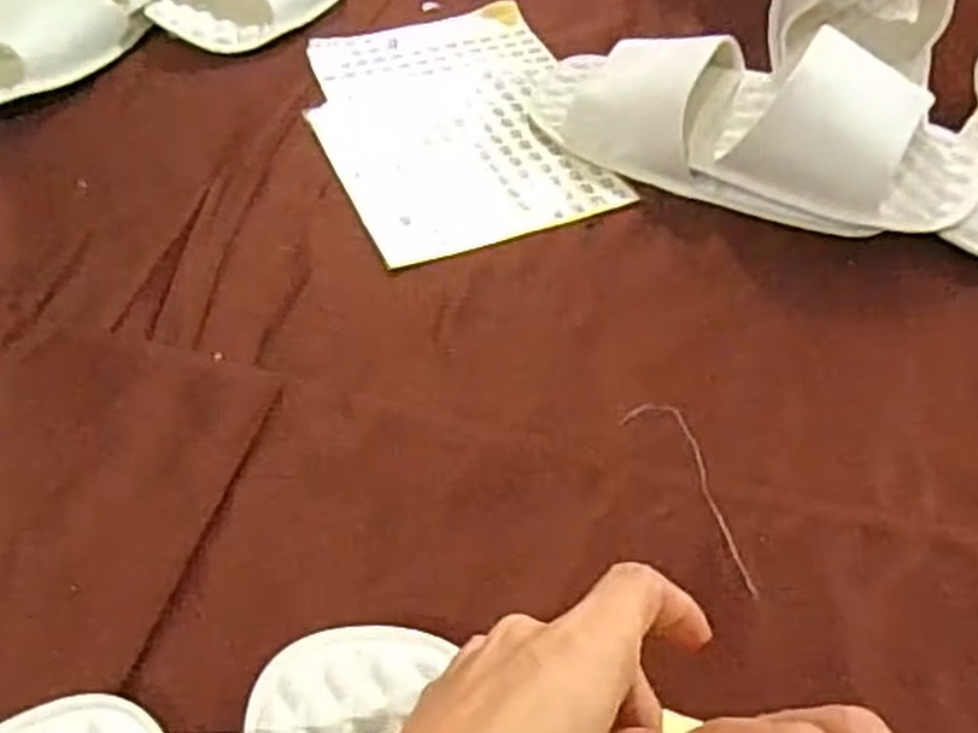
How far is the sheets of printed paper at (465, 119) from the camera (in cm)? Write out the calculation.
Opposite edges: (308, 43), (637, 200)
Actual size ≈ 24.6 cm
Size in pixels = √((637 - 308)² + (200 - 43)²) = 365 px
Focal length ≈ 950 px
Depth = focal length × actual size / size in pixels = 950 × 24.6 / 365 = 64.0 cm
